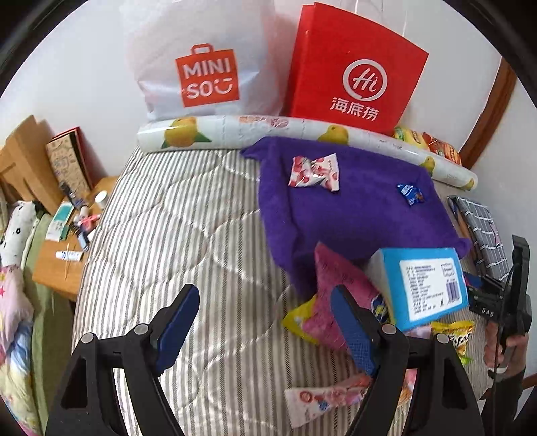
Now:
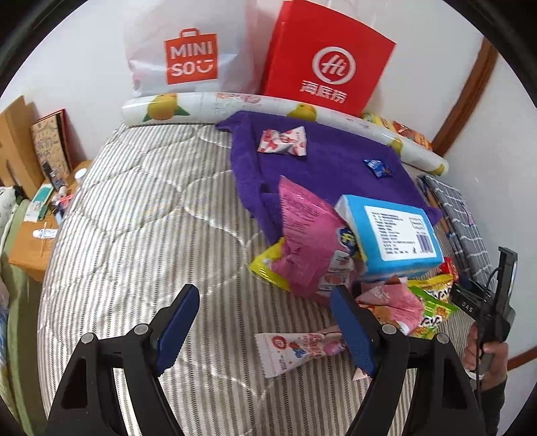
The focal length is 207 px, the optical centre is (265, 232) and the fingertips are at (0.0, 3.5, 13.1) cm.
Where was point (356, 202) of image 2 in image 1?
[391, 257]
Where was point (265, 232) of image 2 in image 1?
[297, 285]
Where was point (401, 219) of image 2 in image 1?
[433, 269]
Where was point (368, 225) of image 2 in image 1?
[401, 285]
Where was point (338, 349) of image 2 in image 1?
[357, 399]
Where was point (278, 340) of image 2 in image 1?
[305, 394]
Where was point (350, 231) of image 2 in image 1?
[383, 300]
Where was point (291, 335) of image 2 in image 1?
[317, 389]
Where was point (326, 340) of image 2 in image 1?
[348, 392]
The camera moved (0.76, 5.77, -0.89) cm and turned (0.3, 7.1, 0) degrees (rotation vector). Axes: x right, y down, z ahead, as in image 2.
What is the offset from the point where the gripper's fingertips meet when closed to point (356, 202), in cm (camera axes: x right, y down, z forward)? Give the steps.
Match in image 1: (391, 257)
Lens distortion: too large to triangulate
Depth by eye ≈ 20.0 cm
Right of the camera ≈ 9.6 cm
Down from the camera ≈ -3.2 cm
From the fingertips = (right, down, depth) − fingertips = (9.6, -3.2, 20.0) − (0.0, 3.5, 13.1) = (9.6, -6.7, 6.9) cm
Between the fingers? no
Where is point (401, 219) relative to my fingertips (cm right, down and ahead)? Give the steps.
Match in image 1: (433, 269)
Lens distortion: too large to triangulate
Depth by eye ≈ 20.4 cm
Right of the camera ≈ 16.1 cm
Down from the camera ≈ -1.5 cm
From the fingertips = (right, down, depth) − fingertips = (16.1, -1.5, 20.4) − (0.0, 3.5, 13.1) = (16.1, -5.0, 7.3) cm
Between the fingers? no
